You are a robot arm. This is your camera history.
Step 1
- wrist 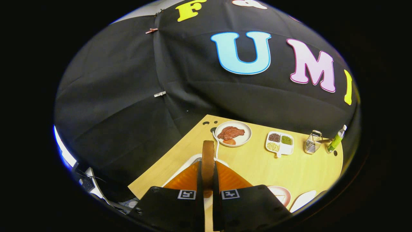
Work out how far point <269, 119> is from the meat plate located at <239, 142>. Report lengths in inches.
Roughly 10.9 inches
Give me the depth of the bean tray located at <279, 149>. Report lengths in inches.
Roughly 16.0 inches
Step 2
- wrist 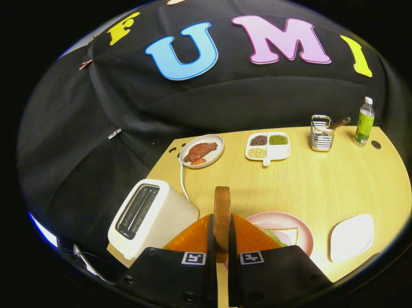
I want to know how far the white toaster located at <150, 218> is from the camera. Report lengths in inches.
Roughly 8.4 inches
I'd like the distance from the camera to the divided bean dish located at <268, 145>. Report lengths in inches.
Roughly 18.0 inches
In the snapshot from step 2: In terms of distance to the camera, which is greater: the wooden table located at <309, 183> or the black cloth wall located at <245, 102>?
The black cloth wall
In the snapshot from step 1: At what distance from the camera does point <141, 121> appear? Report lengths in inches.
Roughly 26.5 inches
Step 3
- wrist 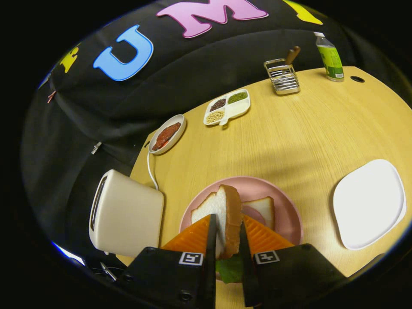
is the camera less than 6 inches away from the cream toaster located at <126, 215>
No
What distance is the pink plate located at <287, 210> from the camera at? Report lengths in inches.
Roughly 5.8 inches
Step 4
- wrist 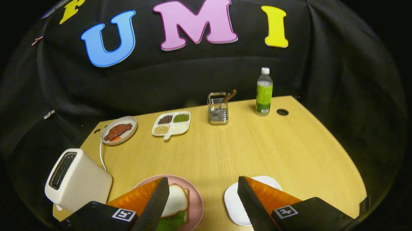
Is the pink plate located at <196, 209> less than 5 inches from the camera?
No
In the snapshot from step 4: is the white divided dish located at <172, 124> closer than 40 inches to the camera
Yes
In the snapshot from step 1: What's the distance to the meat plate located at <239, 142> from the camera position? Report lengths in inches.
Roughly 20.6 inches
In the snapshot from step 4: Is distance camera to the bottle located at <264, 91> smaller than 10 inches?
No
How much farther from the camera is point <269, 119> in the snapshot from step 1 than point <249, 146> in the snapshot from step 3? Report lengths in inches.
12.7 inches
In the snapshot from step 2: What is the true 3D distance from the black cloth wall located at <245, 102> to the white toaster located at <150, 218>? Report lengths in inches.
Roughly 23.2 inches
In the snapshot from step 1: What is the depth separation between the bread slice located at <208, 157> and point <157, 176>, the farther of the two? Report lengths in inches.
Roughly 9.5 inches
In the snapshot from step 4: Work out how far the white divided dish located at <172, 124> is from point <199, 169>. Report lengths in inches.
Roughly 10.3 inches
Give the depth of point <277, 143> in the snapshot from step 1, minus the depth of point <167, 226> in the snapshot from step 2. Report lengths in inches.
8.2 inches
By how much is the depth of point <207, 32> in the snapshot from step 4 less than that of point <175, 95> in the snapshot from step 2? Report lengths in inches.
3.7 inches
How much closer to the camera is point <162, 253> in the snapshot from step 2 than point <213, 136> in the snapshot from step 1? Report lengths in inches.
20.6 inches
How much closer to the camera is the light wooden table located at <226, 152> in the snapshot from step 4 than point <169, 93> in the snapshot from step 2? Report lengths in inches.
9.0 inches
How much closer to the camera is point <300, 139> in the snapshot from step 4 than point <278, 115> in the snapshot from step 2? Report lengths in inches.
5.8 inches
